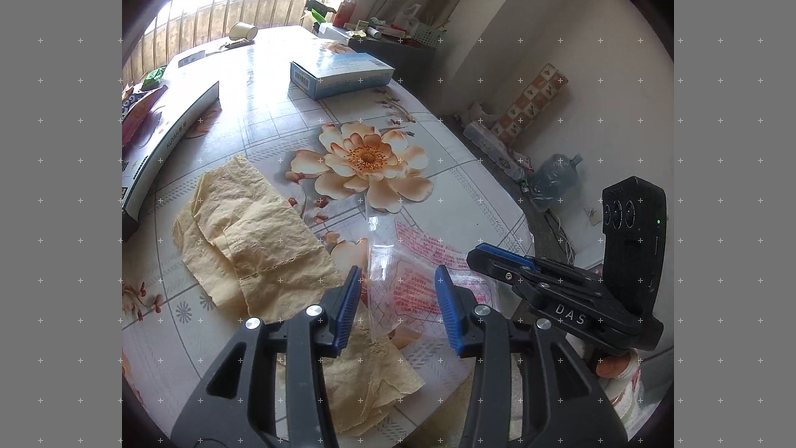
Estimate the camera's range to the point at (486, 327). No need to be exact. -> The depth is 7cm.
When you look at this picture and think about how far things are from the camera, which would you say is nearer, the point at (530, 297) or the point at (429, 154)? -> The point at (530, 297) sits closer.
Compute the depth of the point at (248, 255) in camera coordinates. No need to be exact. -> Looks like 9cm.
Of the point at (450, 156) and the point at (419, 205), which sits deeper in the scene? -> Farther: the point at (450, 156)
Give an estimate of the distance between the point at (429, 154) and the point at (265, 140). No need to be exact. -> Just about 17cm.
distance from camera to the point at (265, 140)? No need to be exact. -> It's roughly 16cm from the lens.
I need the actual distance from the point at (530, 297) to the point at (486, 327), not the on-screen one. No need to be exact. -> I'd say 6cm.
